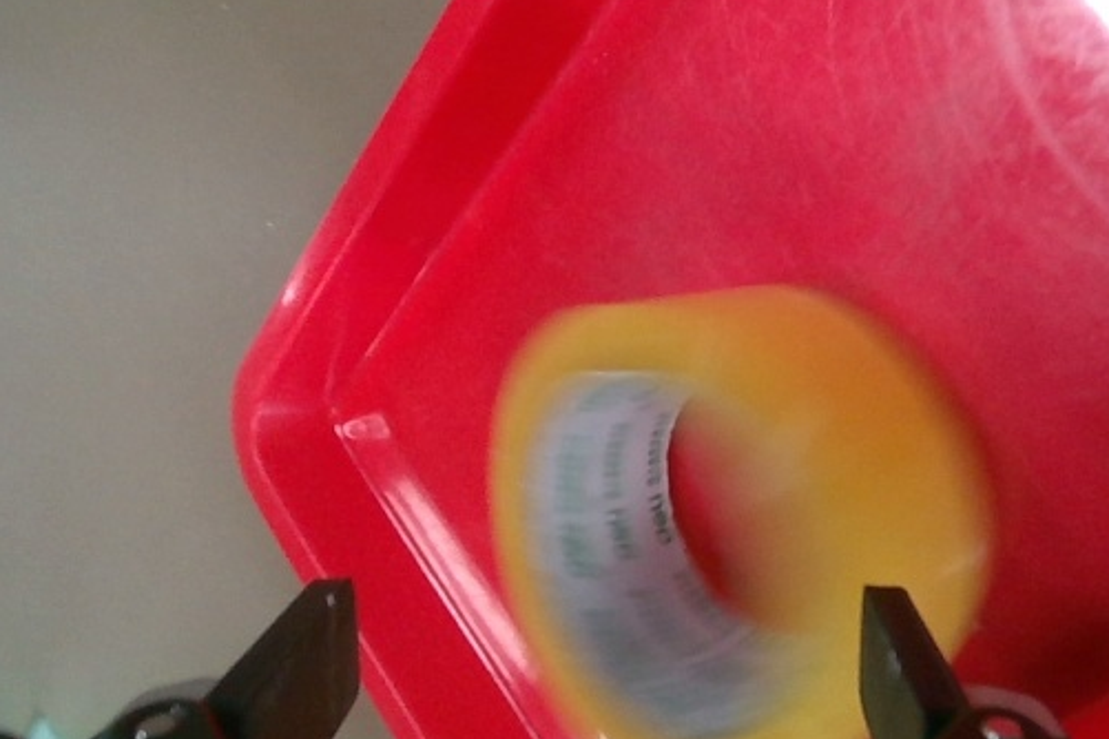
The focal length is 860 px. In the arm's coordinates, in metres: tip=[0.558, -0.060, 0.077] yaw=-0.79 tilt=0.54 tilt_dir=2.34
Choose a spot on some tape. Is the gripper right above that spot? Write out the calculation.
Tape: pixel (700, 656)
Where the gripper would land: (767, 494)
Gap right in the picture ≈ -0.006 m
Gap up in the picture ≈ -0.033 m
Picture right, in the arm's axes = (cos(yaw), sin(yaw)) = (cos(-0.79), sin(-0.79)) = (0.704, -0.710)
Picture up, in the arm's axes = (-sin(yaw), cos(yaw)) = (0.710, 0.704)
Move = gap right × picture right + gap up × picture up = -0.006 × (0.704, -0.710) + (-0.033) × (0.710, 0.704) = (-0.028, -0.019) m
Goal = tip + move = (0.558, -0.060) + (-0.028, -0.019) = (0.530, -0.079) m
Distance to move = √((-0.028)² + (-0.019)²) = 0.034 m
Lined up (within 0.02 m)? 0.034 ≥ 0.02, so no
